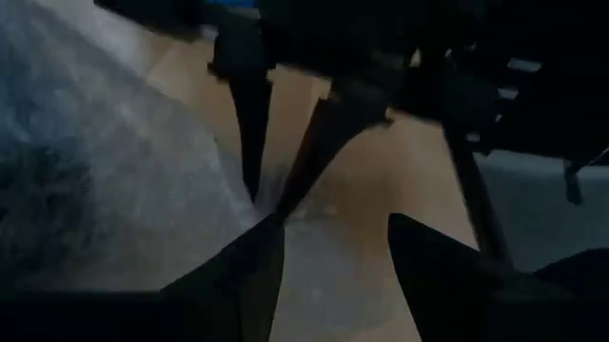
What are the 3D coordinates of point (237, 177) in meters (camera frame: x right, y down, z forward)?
(-0.043, 0.002, 0.193)

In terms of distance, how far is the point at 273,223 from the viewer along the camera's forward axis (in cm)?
9.5

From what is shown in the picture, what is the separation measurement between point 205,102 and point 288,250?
0.14 m

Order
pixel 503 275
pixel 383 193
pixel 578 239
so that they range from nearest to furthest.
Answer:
pixel 503 275 < pixel 383 193 < pixel 578 239

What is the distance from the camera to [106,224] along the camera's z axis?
0.16m

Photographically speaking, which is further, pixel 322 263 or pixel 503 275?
pixel 322 263

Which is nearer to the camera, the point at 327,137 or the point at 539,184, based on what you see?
the point at 327,137

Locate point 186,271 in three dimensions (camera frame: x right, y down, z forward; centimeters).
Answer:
(-5.9, 4.7, 15.0)

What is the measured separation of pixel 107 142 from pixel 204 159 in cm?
6.1

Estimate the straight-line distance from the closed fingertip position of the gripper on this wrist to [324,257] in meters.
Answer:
0.06

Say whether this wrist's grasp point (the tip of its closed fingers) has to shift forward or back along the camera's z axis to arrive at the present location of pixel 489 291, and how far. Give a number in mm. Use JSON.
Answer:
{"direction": "back", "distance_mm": 52}

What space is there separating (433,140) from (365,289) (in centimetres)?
14.7

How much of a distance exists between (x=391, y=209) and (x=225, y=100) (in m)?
0.15

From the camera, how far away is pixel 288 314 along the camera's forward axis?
0.14 metres

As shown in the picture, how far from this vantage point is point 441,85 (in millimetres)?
151

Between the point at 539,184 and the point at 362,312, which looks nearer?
the point at 362,312

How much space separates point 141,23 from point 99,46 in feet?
0.56

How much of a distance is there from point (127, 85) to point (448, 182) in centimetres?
25.0

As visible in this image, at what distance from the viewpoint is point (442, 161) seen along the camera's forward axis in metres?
0.24

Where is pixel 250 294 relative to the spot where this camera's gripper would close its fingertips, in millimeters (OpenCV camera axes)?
(-22, 6, -45)

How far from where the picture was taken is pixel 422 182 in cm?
21.7

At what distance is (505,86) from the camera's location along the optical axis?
45.6 cm

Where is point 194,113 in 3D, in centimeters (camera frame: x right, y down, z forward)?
(-8.2, -4.4, 22.5)

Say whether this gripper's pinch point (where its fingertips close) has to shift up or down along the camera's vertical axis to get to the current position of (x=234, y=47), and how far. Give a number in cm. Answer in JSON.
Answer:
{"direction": "up", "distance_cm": 7.8}

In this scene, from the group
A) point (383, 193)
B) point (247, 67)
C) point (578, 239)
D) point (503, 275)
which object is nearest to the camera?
point (503, 275)

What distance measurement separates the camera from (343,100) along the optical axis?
0.488ft

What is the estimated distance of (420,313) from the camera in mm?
84
